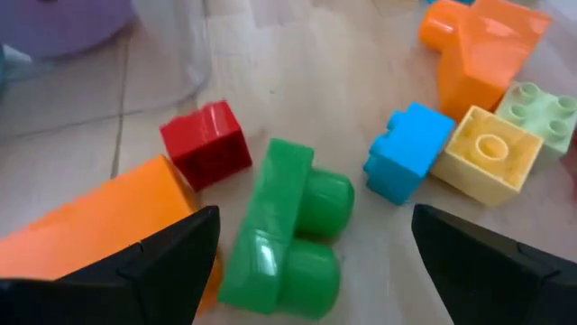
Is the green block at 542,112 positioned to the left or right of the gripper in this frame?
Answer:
right
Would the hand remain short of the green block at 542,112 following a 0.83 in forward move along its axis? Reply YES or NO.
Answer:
YES
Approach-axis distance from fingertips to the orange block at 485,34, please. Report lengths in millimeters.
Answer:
approximately 62 mm
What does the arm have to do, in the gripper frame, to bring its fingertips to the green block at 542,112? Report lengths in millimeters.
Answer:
106 mm right, 33 mm up and 38 mm forward
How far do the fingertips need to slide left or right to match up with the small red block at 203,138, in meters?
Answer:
0.046 m left
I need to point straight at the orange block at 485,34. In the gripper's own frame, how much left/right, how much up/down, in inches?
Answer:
3.4 in right and 2.7 in up
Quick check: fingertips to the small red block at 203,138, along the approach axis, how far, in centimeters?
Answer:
approximately 2.0 cm
